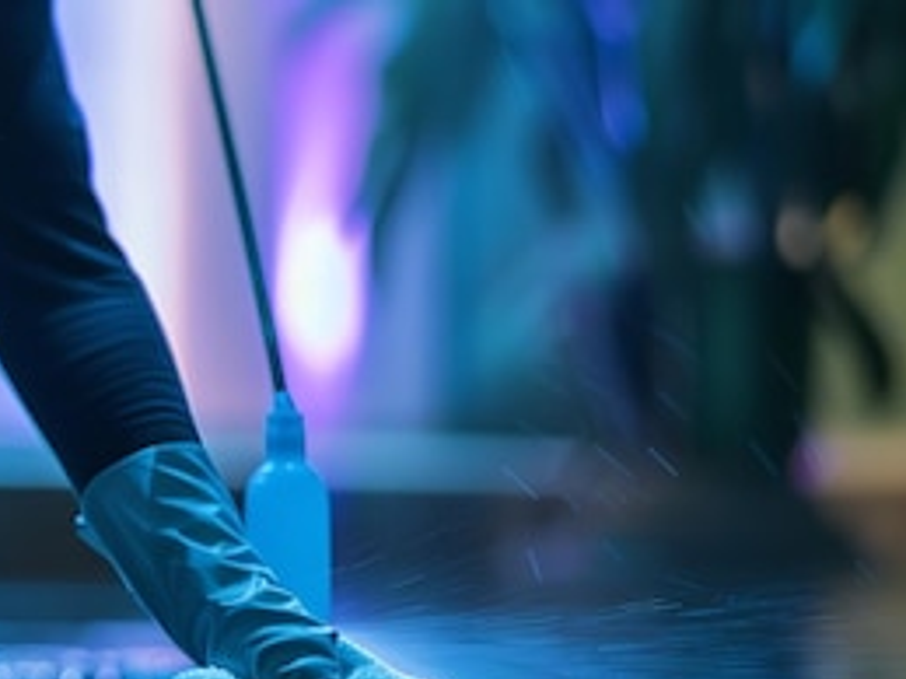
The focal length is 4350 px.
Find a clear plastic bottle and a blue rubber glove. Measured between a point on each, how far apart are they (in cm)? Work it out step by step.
Clear plastic bottle: at (292, 512), depth ≈ 288.2 cm
Blue rubber glove: at (215, 586), depth ≈ 276.6 cm
Offset in the image plane ≈ 7.7 cm
Depth offset = 288.2 − 276.6 = 11.6 cm
Distance = √(offset in the image plane² + depth offset²) = √(7.7² + 11.6²) = 13.9 cm
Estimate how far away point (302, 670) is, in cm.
269.5
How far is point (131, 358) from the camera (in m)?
2.827
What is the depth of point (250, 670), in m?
2.728
